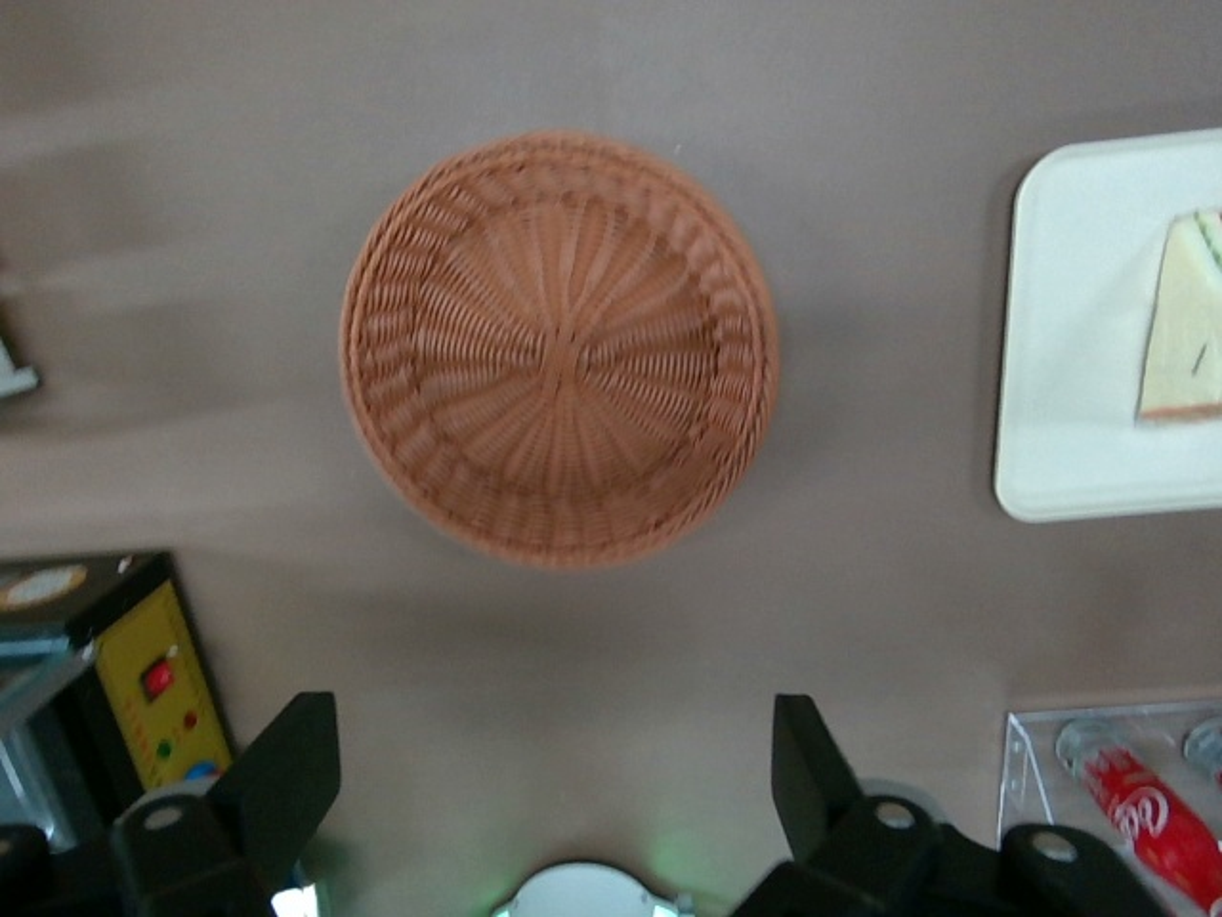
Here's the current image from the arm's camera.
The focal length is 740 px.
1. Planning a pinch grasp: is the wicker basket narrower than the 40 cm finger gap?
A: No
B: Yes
B
